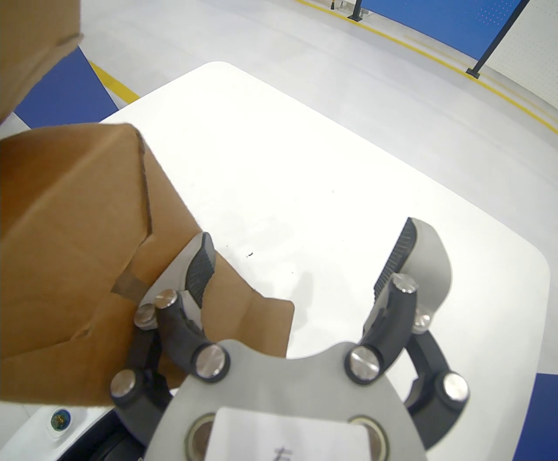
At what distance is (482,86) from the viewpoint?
2054 millimetres

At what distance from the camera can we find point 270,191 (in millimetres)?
418

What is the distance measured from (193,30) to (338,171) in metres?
2.625

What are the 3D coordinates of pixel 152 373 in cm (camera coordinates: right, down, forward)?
(-4.9, 5.6, 7.0)

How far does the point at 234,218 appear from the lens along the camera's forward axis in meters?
0.382

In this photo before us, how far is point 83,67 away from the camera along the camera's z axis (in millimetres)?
887

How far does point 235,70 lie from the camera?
585 millimetres

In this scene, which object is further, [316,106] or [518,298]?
[316,106]

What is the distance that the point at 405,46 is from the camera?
7.453 ft

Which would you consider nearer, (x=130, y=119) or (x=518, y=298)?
(x=518, y=298)

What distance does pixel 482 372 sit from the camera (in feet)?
1.017

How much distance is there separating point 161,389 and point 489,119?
2.696 meters

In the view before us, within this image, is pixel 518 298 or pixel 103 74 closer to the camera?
pixel 518 298

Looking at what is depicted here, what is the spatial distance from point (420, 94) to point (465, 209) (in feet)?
6.394

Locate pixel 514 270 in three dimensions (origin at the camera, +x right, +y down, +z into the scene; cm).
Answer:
(45.0, 10.3, 40.0)

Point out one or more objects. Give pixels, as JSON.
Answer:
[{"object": "carton", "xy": [74, 227]}]

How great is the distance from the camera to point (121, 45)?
5.848ft

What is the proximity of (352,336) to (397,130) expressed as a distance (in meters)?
1.728
